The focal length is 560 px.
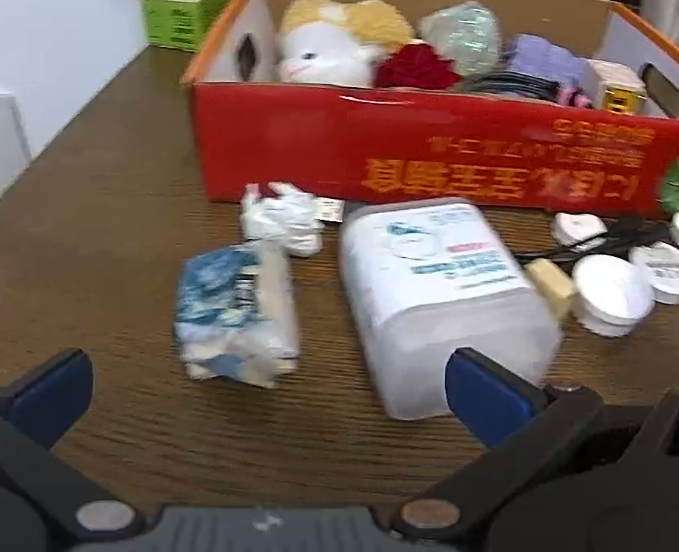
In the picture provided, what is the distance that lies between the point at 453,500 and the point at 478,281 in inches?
5.37

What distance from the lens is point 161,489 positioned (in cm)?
17.7

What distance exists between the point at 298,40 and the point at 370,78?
0.055 metres

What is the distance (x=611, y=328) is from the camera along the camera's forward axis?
0.230 m

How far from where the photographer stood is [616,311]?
22.5 centimetres

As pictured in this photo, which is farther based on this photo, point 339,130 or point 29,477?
point 339,130

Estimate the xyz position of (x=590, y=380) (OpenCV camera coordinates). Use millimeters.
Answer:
(106, 45, 215)

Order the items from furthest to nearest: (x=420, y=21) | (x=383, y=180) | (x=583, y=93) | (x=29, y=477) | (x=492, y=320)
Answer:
(x=420, y=21)
(x=583, y=93)
(x=383, y=180)
(x=492, y=320)
(x=29, y=477)

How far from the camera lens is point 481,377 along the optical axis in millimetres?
122

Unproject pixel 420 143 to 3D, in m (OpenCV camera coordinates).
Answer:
(0.039, -0.062, 0.258)

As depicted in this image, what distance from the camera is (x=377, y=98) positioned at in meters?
0.243

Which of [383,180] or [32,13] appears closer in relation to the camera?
[383,180]

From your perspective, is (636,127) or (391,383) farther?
(636,127)

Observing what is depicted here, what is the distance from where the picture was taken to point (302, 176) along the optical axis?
0.275 m

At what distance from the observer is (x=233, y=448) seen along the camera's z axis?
0.191 metres

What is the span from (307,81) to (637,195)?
0.211m

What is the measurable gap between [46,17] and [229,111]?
58.5 centimetres

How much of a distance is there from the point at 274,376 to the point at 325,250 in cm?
8.1

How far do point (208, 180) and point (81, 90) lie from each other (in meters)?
0.565

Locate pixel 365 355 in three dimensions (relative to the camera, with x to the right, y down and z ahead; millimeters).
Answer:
(11, 32, 224)

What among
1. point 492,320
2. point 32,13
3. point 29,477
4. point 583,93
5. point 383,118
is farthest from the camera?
point 32,13

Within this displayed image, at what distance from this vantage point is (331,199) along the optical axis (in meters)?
0.278

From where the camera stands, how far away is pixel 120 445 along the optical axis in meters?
0.187
